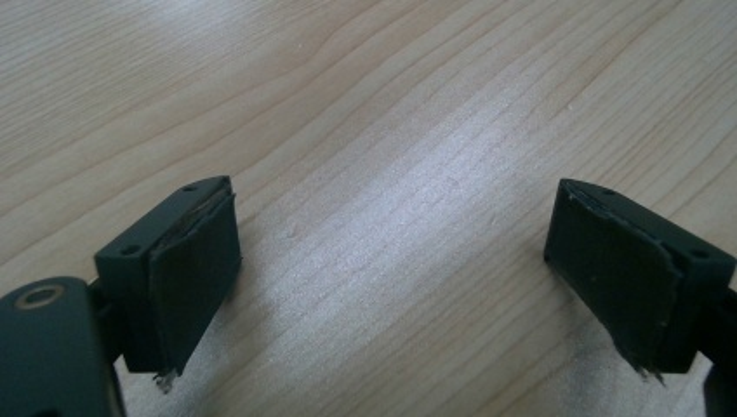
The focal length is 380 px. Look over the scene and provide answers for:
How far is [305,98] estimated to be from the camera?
4.84 inches

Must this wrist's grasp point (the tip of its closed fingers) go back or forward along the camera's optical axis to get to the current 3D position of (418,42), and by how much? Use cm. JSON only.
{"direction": "forward", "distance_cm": 2.7}

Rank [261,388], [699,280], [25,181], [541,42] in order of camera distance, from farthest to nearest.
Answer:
[541,42]
[25,181]
[261,388]
[699,280]

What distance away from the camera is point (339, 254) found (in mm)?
102

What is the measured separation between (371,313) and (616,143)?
94mm

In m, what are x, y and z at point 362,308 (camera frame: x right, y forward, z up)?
(-0.002, 0.097, -0.026)

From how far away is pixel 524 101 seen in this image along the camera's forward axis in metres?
0.125

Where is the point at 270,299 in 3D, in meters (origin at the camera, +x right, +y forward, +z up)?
(-0.025, 0.097, -0.023)

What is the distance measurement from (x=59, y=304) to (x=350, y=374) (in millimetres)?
60

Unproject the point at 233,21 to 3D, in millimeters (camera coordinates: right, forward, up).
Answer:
(-49, 137, 68)

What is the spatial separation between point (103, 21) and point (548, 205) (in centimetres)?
16.5

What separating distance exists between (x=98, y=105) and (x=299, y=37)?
70 mm

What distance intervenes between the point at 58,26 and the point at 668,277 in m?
0.191

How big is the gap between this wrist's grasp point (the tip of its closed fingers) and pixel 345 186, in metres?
0.012

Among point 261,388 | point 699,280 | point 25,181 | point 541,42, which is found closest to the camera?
point 699,280

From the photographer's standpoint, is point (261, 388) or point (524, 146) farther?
point (524, 146)

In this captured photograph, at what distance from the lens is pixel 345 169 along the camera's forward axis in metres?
0.113

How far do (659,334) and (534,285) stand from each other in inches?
1.45

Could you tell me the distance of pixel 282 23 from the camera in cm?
13.7

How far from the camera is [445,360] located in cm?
9.2

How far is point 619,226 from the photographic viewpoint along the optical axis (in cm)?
7.0

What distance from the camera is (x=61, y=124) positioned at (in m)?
0.117

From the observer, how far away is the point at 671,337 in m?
0.063

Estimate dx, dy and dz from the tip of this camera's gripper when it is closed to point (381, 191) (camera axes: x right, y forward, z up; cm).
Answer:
(-0.1, 0.2, 0.0)

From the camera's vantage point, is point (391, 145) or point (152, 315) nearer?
point (152, 315)

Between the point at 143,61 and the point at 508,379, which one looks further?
the point at 143,61

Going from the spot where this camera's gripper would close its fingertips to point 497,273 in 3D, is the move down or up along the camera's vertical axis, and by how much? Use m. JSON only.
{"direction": "down", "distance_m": 0.022}
